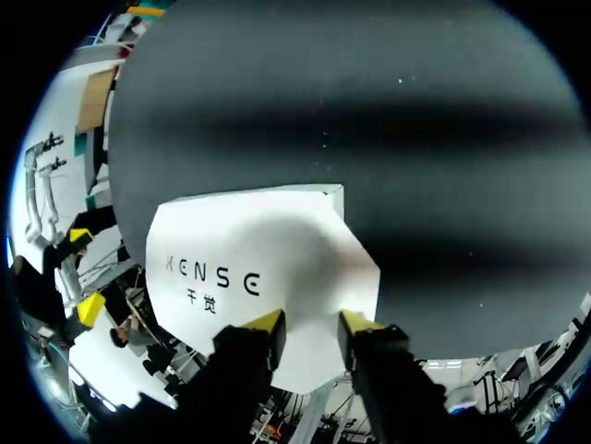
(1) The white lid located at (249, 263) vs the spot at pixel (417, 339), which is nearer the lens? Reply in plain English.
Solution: Of the white lid located at (249, 263) and the spot at pixel (417, 339), the one in front from the camera's view is the white lid located at (249, 263).
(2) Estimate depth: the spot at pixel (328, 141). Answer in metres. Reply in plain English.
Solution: The camera is separated from the spot at pixel (328, 141) by 0.132 meters.
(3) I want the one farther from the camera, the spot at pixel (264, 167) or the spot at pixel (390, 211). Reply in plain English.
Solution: Comparing how far the spot at pixel (264, 167) and the spot at pixel (390, 211) are from the camera, the farther is the spot at pixel (264, 167).
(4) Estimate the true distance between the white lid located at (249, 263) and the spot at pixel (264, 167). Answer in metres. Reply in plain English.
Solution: The vector from the white lid located at (249, 263) to the spot at pixel (264, 167) has a length of 0.083 meters.
